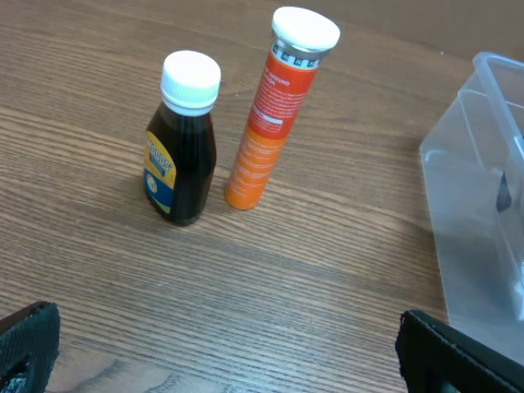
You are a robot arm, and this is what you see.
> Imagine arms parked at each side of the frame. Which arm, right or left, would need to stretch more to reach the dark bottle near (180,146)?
Right.
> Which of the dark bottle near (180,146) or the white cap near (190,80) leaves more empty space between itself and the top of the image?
The dark bottle.
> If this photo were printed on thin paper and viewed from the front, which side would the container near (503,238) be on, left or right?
Right.
